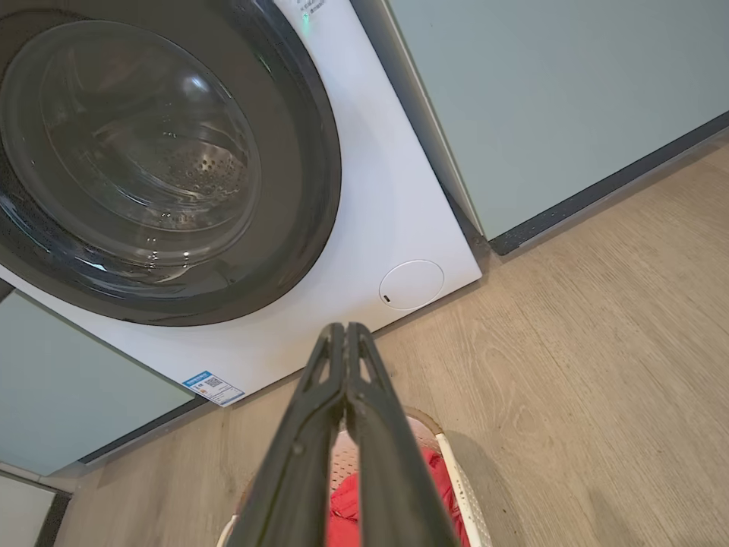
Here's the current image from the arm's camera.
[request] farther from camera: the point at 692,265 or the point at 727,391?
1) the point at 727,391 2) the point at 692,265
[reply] 2)
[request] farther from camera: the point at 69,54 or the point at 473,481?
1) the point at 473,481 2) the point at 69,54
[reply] 1)
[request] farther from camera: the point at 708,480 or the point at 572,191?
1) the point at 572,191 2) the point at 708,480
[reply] 1)
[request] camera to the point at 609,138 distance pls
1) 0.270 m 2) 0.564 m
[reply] 2)
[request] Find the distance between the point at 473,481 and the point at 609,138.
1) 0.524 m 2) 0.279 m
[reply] 1)
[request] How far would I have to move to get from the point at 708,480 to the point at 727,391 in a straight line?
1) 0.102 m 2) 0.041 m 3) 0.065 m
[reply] 1)
